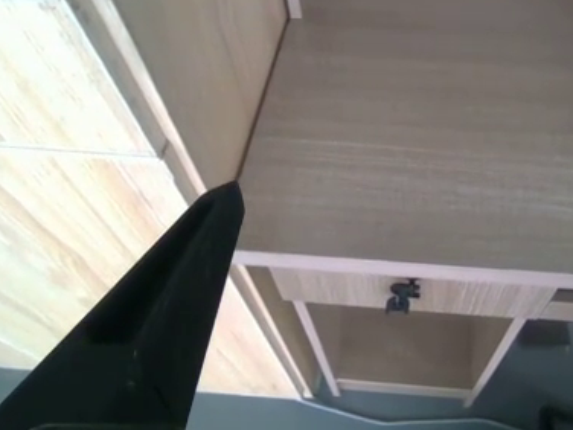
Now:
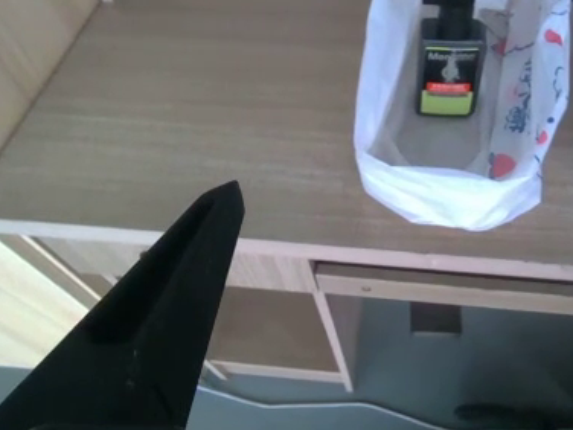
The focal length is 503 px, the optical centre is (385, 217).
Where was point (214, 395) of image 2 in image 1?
[327, 412]
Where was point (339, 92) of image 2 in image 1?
[568, 114]
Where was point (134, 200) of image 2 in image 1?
[399, 231]
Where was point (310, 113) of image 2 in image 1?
[547, 137]
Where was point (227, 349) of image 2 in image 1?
[350, 368]
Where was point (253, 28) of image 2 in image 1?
[457, 46]
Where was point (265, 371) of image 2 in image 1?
[387, 389]
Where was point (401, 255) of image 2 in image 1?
out of view
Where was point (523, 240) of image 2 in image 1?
out of view
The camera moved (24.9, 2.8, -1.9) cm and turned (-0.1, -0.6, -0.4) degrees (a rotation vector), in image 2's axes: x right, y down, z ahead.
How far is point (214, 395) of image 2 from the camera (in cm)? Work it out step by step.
Match in image 1: (327, 412)
Lens distortion: small
With the camera's turn undone = (327, 412) rotated by (0.1, 0.6, 0.4) degrees = (331, 410)
Parallax in x = 331 − 214 = 117 px
Pixels from centre = 331 − 385 = -54 px
Depth = (focal length × move right − pixels from centre × move ahead) / parallax = (503 × 24.9 − (-54) × (-1.9)) / 117 = (12524.7 − 102.6) / 117 = 12422.1 / 117 = 106.2 cm
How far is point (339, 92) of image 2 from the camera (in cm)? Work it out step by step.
Match in image 1: (568, 114)
Lens distortion: small
With the camera's turn undone = (568, 114) rotated by (0.1, 0.6, 0.4) degrees = (575, 114)
Parallax in x = 575 − 339 = 236 px
Pixels from centre = 575 − 385 = 190 px
Depth = (focal length × move right − pixels from centre × move ahead) / parallax = (503 × 24.9 − 190 × (-1.9)) / 236 = (12524.7 − (-361)) / 236 = 12885.7 / 236 = 54.6 cm
